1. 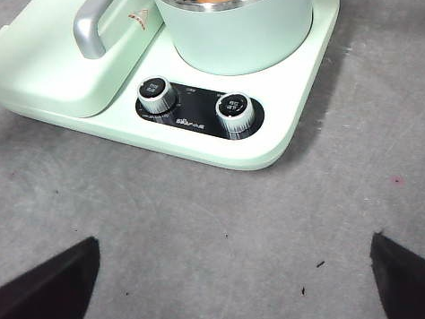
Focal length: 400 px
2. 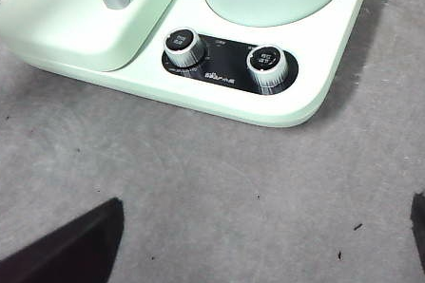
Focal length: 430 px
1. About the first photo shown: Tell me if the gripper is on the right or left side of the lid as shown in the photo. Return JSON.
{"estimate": "right"}
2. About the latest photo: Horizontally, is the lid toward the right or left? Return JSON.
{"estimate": "left"}
